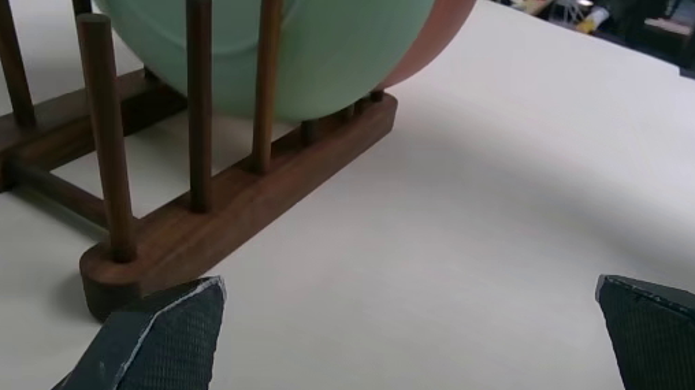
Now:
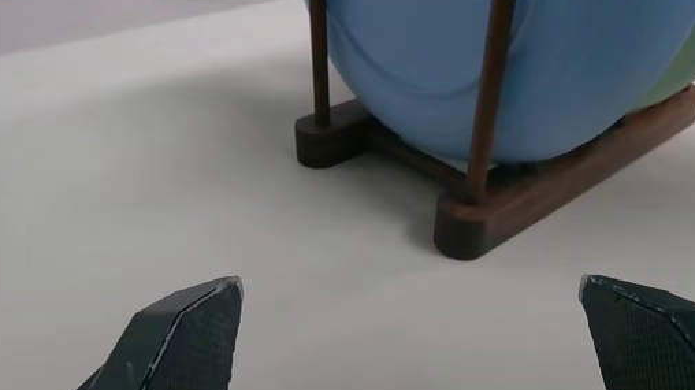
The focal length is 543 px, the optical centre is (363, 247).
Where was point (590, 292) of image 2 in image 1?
on the gripper
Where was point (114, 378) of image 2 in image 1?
on the gripper
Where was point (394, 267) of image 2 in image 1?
[27, 353]
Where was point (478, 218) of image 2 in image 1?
[128, 281]
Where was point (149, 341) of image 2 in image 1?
on the gripper
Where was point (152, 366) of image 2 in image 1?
on the gripper
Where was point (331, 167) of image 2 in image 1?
out of view
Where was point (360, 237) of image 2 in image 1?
out of view
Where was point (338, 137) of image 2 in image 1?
out of view
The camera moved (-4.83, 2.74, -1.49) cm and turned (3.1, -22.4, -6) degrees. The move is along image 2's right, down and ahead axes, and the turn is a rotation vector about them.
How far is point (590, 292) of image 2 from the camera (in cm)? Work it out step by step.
In image 1: it moves with the camera, so can't triangulate
Estimated depth ≈ 10.1 cm
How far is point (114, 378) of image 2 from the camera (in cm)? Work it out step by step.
In image 1: it moves with the camera, so can't triangulate
Estimated depth ≈ 6.4 cm
